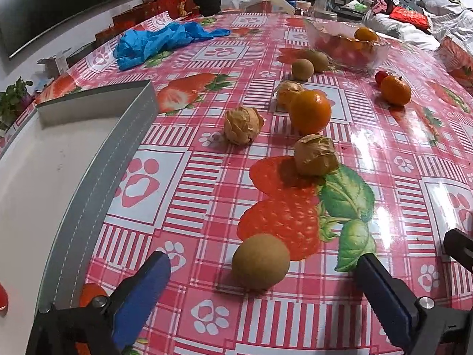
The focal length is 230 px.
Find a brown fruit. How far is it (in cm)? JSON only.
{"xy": [260, 263], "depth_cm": 9.5}
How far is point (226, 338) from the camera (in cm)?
9.2
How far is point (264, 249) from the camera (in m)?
0.10
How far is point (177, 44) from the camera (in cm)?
31.3
